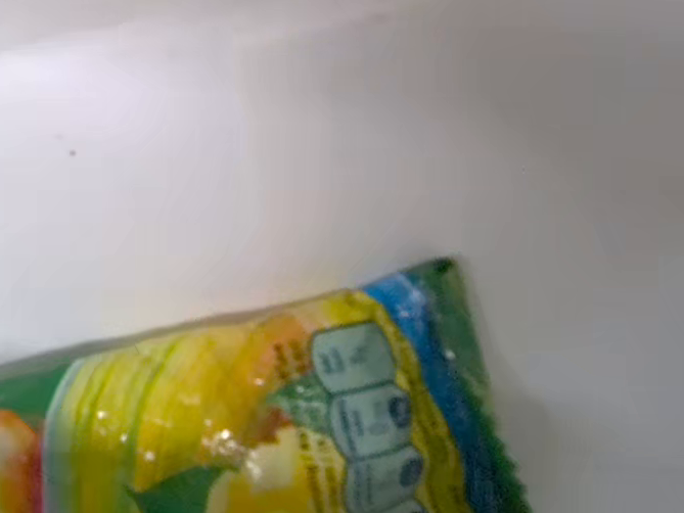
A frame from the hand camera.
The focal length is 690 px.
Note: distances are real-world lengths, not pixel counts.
| point x=361, y=204 / point x=163, y=156 distance | 3 centimetres |
| point x=662, y=35 depth from viewpoint | 12 centimetres |
| point x=190, y=187 depth from viewpoint | 11 centimetres |
| direct distance point x=447, y=124–point x=138, y=32 | 5 centimetres |
| point x=138, y=32 observed depth | 10 centimetres |
